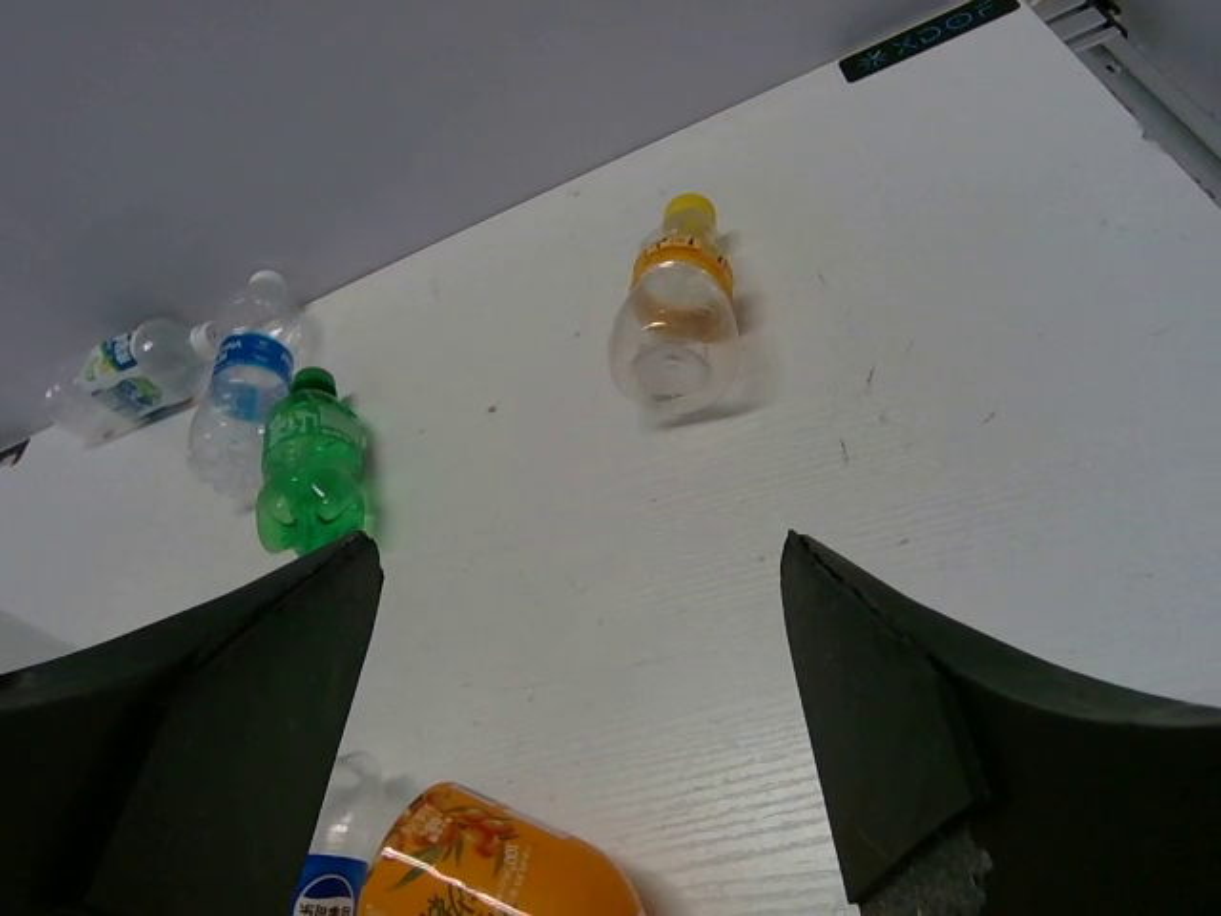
To grasp the bottle at (676,325), what opening width is needed, in centimetres? Format: JSON
=> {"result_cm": 5.7}
